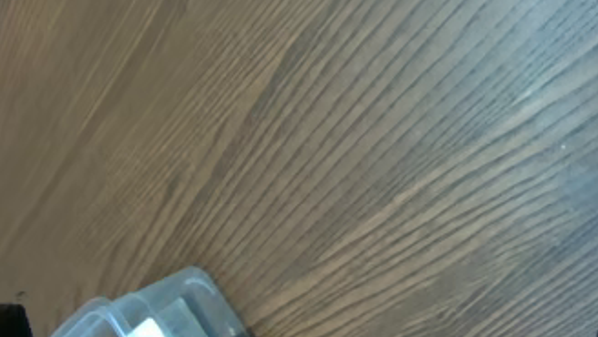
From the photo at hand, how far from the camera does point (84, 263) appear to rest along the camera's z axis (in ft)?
1.851

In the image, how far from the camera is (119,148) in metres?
0.501

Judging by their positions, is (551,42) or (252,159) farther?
(252,159)

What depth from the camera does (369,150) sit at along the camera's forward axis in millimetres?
378

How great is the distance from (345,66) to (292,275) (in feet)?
0.523

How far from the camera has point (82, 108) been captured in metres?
0.513

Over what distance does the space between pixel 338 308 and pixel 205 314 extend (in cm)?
10.3

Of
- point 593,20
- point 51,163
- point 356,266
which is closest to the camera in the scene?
point 593,20

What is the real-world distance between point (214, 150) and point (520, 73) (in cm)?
22.8

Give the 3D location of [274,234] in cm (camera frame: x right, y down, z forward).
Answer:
(-1.8, 4.7, 43.6)

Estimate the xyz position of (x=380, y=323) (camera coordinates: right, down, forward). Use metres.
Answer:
(0.055, 0.103, 0.406)

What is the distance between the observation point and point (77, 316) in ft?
1.358

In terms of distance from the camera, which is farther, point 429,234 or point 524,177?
point 429,234

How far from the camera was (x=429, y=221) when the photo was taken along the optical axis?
36.9cm

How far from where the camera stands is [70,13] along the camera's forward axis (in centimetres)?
49.4

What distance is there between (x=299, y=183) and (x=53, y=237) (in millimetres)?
296

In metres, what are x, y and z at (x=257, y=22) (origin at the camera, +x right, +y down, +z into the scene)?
(-0.028, -0.100, 0.398)

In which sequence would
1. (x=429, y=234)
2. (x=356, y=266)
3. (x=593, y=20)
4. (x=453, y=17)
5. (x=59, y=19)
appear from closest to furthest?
(x=593, y=20) < (x=453, y=17) < (x=429, y=234) < (x=356, y=266) < (x=59, y=19)

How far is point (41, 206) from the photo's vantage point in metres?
0.580

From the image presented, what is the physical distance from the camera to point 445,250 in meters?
0.368

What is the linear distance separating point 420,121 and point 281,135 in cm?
10.2

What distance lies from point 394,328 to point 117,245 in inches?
10.32

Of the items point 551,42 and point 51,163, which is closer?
point 551,42
